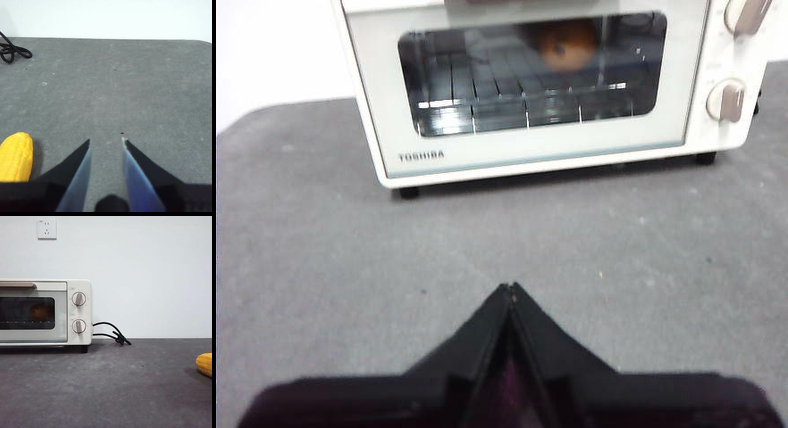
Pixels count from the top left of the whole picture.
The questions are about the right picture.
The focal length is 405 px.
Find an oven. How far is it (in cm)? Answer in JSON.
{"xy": [529, 143], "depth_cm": 38.7}
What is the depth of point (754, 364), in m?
0.24
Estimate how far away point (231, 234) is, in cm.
38.8
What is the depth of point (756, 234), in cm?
33.6
